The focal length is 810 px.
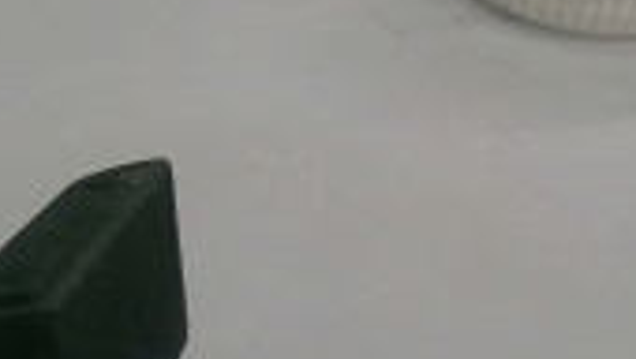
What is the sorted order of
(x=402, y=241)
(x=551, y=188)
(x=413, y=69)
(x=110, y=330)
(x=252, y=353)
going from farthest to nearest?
(x=413, y=69)
(x=551, y=188)
(x=402, y=241)
(x=252, y=353)
(x=110, y=330)

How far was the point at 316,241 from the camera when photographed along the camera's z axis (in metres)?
0.212

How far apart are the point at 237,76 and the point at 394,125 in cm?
5.7

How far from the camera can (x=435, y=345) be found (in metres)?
0.184

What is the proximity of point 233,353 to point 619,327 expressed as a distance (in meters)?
0.093

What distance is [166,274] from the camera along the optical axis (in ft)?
0.355

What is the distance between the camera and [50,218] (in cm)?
9.8

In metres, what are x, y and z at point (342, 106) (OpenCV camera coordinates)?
(0.009, -0.023, 0.266)

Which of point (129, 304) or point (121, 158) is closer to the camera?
point (129, 304)

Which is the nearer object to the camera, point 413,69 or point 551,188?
point 551,188

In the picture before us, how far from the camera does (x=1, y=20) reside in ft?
0.981

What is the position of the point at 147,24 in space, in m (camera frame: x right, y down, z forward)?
(-0.059, -0.054, 0.303)

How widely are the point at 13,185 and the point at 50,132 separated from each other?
25mm

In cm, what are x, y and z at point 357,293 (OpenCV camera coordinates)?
(1.0, 2.8, 19.6)

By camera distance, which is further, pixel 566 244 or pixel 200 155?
pixel 200 155

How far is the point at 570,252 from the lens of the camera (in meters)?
0.213

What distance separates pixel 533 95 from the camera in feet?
0.917

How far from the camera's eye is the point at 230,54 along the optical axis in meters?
0.290

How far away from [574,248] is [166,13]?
0.576 feet

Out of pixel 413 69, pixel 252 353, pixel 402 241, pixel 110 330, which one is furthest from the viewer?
pixel 413 69

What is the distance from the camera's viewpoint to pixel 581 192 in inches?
9.26

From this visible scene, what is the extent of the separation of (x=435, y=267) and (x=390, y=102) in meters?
0.079
